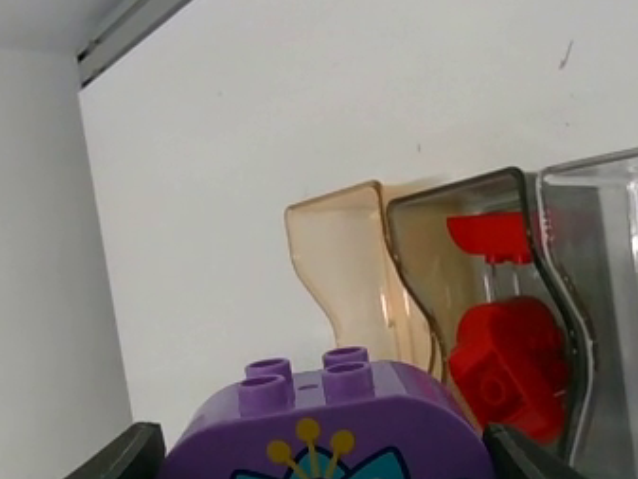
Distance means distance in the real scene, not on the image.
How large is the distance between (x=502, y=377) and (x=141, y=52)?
1.573ft

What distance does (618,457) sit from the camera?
340mm

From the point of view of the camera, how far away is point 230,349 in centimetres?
60.5

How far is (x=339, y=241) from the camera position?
1.494 ft

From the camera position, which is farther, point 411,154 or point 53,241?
point 53,241

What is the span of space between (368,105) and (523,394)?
0.707ft

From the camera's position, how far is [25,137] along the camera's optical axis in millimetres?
837

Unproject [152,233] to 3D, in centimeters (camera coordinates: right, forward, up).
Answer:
(-15.2, 69.2, 0.4)

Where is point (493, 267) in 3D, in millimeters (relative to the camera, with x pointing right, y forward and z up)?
(93, 397, -16)

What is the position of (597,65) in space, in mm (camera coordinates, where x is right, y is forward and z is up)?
(128, 348, 79)

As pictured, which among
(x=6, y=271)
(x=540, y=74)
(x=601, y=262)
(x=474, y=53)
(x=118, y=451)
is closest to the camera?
(x=118, y=451)

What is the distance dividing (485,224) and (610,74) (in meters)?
0.087

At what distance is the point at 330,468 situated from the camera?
0.408 feet

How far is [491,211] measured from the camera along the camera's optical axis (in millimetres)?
366

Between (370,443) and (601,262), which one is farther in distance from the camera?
(601,262)

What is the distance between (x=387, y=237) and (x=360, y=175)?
11.1cm

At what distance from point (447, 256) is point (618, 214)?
3.40 inches

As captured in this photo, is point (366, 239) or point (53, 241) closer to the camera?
point (366, 239)

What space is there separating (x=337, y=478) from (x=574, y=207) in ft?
0.768

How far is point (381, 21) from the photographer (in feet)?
1.485

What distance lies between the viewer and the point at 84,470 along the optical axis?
108 mm

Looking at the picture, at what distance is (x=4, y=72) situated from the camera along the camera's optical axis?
0.834 metres

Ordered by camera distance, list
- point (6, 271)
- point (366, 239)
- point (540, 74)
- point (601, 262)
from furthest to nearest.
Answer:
point (6, 271)
point (366, 239)
point (540, 74)
point (601, 262)
